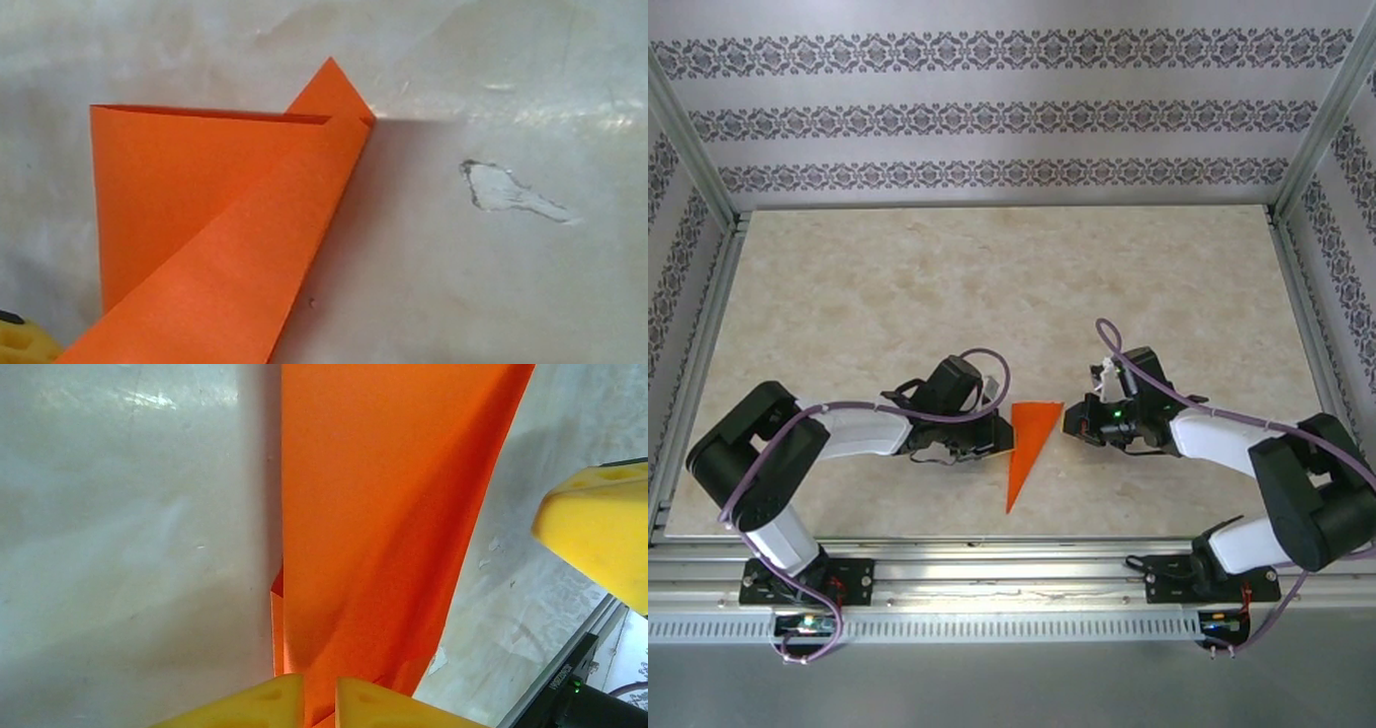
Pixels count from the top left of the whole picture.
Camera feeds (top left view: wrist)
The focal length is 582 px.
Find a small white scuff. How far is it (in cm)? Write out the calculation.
Pixel: (510, 193)
Edges: (462, 173), (565, 224)
Apparent size = sqrt((565 - 462)^2 + (224 - 173)^2) = 115 px
True size: about 1.7 cm
Depth = focal length * true size / apparent size = 582 * 1.7 / 115 = 8.6 cm
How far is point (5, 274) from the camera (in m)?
0.235
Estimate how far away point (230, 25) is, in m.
0.120
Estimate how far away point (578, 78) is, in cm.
7.6
